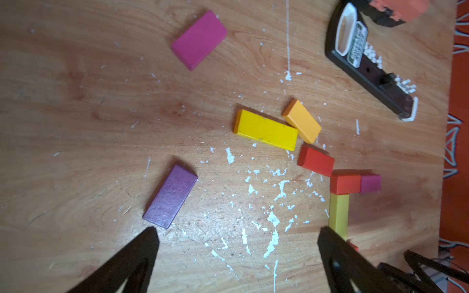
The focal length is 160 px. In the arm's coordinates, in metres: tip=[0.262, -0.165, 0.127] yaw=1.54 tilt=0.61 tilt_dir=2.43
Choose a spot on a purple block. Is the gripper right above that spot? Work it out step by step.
Purple block: at (160, 214)
Going straight down, the gripper lands at: (200, 186)
Gap right in the picture ≈ -0.043 m
Gap up in the picture ≈ -0.018 m
Picture right, in the arm's axes = (cos(yaw), sin(yaw)) = (cos(1.54), sin(1.54)) = (0.031, 1.000)
Picture up, in the arm's axes = (-sin(yaw), cos(yaw)) = (-1.000, 0.031)
Move = gap right × picture right + gap up × picture up = -0.043 × (0.031, 1.000) + (-0.018) × (-1.000, 0.031) = (0.017, -0.044) m
Goal = tip + move = (0.262, -0.165) + (0.017, -0.044) = (0.279, -0.209) m
Distance to move = √(0.017² + (-0.044)²) = 0.047 m
Lined up (within 0.02 m)? 0.047 ≥ 0.02, so no
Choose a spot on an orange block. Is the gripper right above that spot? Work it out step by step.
Orange block: at (346, 183)
Going straight down, the gripper lands at: (200, 186)
Gap right in the picture ≈ 0.238 m
Gap up in the picture ≈ -0.018 m
Picture right, in the arm's axes = (cos(yaw), sin(yaw)) = (cos(1.54), sin(1.54)) = (0.031, 1.000)
Picture up, in the arm's axes = (-sin(yaw), cos(yaw)) = (-1.000, 0.031)
Move = gap right × picture right + gap up × picture up = 0.238 × (0.031, 1.000) + (-0.018) × (-1.000, 0.031) = (0.025, 0.237) m
Goal = tip + move = (0.262, -0.165) + (0.025, 0.237) = (0.287, 0.072) m
Distance to move = √(0.025² + 0.237²) = 0.238 m
Lined up (within 0.02 m)? 0.238 ≥ 0.02, so no
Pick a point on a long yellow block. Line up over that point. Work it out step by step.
Long yellow block: at (339, 200)
Going straight down, the gripper lands at: (200, 186)
Gap right in the picture ≈ 0.224 m
Gap up in the picture ≈ -0.043 m
Picture right, in the arm's axes = (cos(yaw), sin(yaw)) = (cos(1.54), sin(1.54)) = (0.031, 1.000)
Picture up, in the arm's axes = (-sin(yaw), cos(yaw)) = (-1.000, 0.031)
Move = gap right × picture right + gap up × picture up = 0.224 × (0.031, 1.000) + (-0.043) × (-1.000, 0.031) = (0.050, 0.223) m
Goal = tip + move = (0.262, -0.165) + (0.050, 0.223) = (0.312, 0.058) m
Distance to move = √(0.050² + 0.223²) = 0.229 m
Lined up before the move (within 0.02 m)? 0.229 ≥ 0.02, so no
